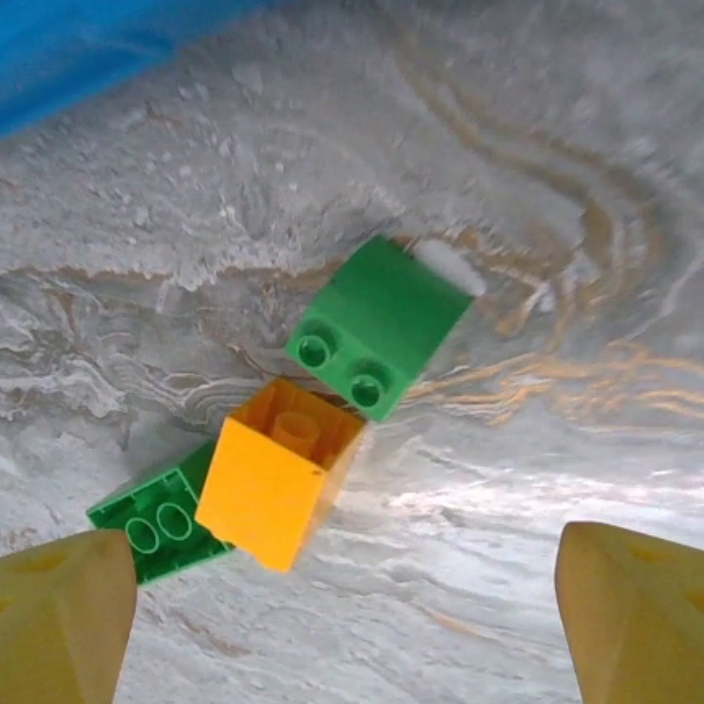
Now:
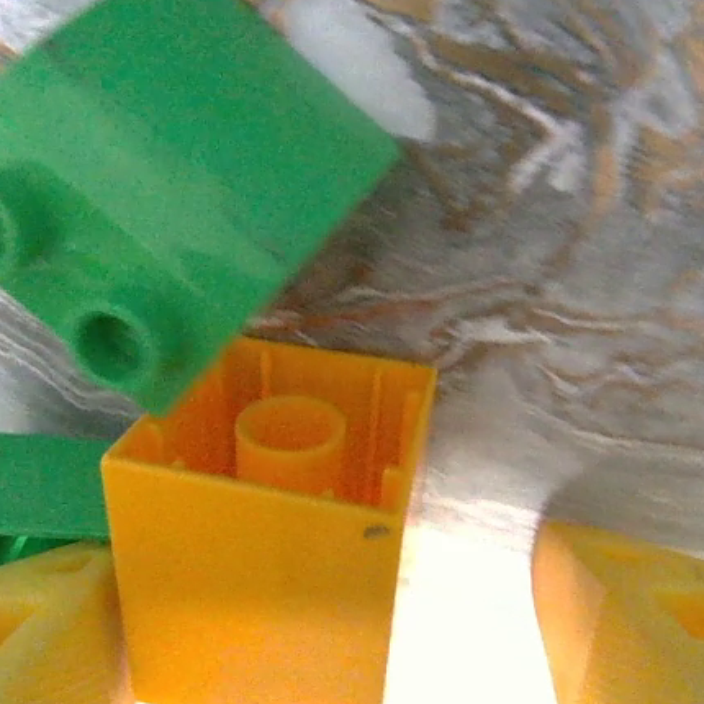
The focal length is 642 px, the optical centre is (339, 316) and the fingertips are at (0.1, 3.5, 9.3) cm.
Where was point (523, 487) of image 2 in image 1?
[558, 461]
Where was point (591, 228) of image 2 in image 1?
[563, 326]
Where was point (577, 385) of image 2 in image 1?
[573, 403]
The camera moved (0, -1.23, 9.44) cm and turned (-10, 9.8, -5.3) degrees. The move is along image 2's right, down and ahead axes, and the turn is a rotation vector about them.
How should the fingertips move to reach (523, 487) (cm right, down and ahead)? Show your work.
Same point in image 1: (558, 461)
Lens distortion: small
Corrected for the turn = (558, 461) rotated by (10, -9.8, 5.3) degrees = (429, 356)
Shift in y = 356 - 487 = -131 px
Pixels from centre = 356 - 316 = 40 px
Depth = (focal length · move down - pixels from centre · move ahead) / shift = (642 · (-1.23) - 40 · 9.44) / (-131) = (-789.66 - 377.6) / (-131) = -1167.26 / (-131) = 8.9 cm
Right of the camera = (x - centre x) · depth / focal length = (523 - 339) · 8.9 / 642 = 2.6 cm
Down from the camera = (y - centre y) · depth / focal length = (487 - 316) · 8.9 / 642 = 2.4 cm
From the fingertips = (right, down, depth) - fingertips = (2.6, 2.4, 8.9) - (0.1, 3.5, 9.3) = (2.5, -1.1, -0.4) cm
Is that point where the fingertips would close? maybe
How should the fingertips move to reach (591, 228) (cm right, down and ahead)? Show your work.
Same point in image 1: (563, 326)
Lens distortion: small
Corrected for the turn = (563, 326) rotated by (10, -9.8, 5.3) degrees = (450, 230)
Shift in x = 450 - 591 = -141 px
Pixels from centre = 450 - 339 = 111 px
Depth = (focal length · move right - pixels from centre · move ahead) / shift = (642 · 0 - 111 · 9.44) / (-141) = (0 - 1047.84) / (-141) = -1047.84 / (-141) = 7.4 cm
Right of the camera = (x - centre x) · depth / focal length = (591 - 339) · 7.4 / 642 = 2.9 cm
Down from the camera = (y - centre y) · depth / focal length = (228 - 316) · 7.4 / 642 = -1.0 cm
From the fingertips = (right, down, depth) - fingertips = (2.9, -1.0, 7.4) - (0.1, 3.5, 9.3) = (2.8, -4.5, -1.9) cm
Is that point where the fingertips would close? no
